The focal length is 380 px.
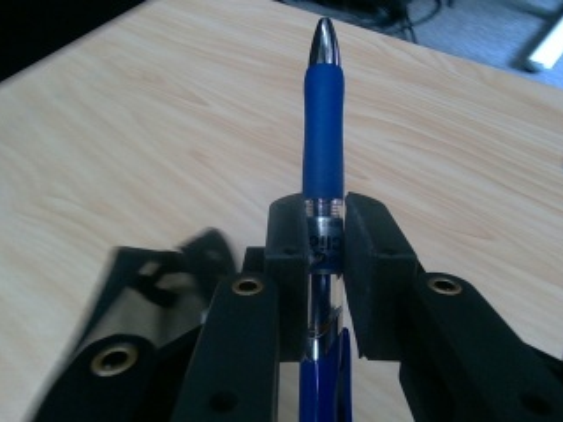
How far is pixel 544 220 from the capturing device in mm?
263

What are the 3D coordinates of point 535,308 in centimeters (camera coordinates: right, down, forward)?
(15.4, 5.9, 22.9)

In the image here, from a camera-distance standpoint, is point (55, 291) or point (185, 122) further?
point (185, 122)

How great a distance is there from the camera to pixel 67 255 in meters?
0.286

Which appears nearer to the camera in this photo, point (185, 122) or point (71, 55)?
point (185, 122)

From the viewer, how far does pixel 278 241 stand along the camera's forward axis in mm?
83

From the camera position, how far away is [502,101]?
33.9 centimetres

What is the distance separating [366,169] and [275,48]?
20.3 cm

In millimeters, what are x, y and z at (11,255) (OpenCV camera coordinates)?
(-206, 34, 292)

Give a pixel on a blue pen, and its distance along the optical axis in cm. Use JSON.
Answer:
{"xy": [322, 132], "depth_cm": 11.4}

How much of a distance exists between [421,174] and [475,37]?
142.1 cm

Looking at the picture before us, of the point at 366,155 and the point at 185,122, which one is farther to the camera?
the point at 185,122

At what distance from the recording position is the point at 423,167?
0.990 ft

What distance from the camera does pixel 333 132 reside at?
11.5 cm

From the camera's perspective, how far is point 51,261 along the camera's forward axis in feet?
0.935

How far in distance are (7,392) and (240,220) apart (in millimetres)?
179

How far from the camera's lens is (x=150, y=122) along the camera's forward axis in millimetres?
370

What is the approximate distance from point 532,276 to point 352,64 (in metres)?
0.261
